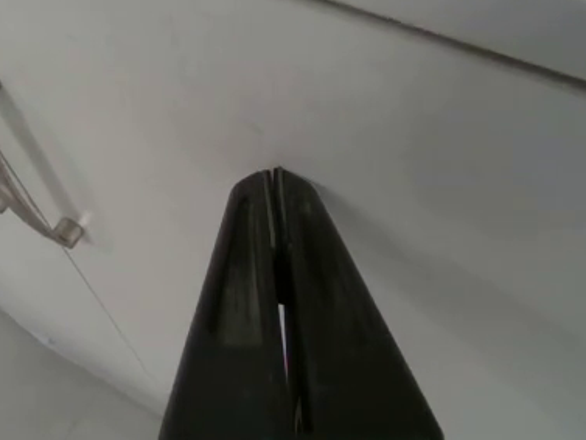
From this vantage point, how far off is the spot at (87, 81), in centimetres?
Approximately 14.7 cm
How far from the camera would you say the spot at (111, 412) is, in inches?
Approximately 35.1 in
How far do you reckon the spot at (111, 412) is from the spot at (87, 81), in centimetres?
Approximately 88.5 cm
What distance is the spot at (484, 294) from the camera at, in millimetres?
Approximately 142 mm
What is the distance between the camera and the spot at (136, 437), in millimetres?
Approximately 880 mm
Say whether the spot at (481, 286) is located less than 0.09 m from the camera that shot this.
No
